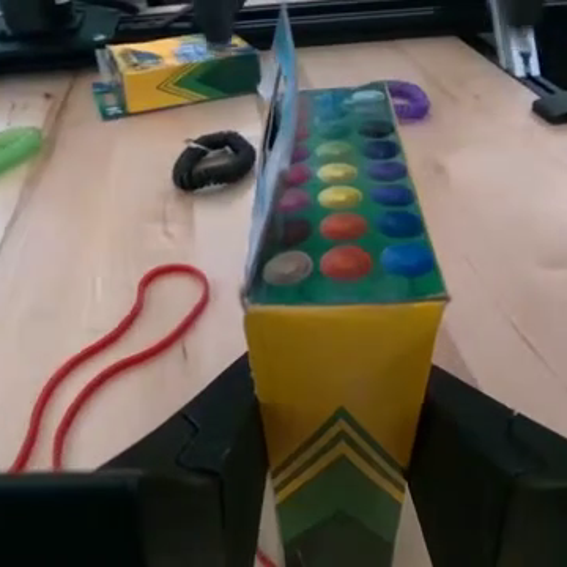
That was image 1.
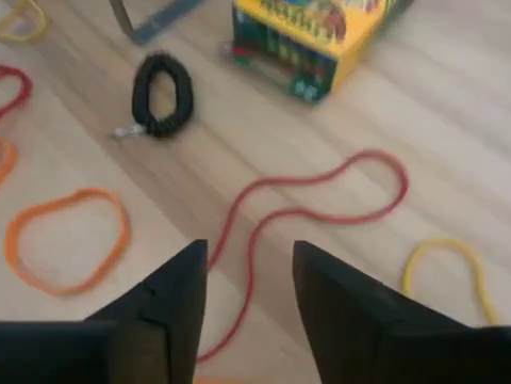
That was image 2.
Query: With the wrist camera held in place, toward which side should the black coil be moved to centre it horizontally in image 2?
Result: Right
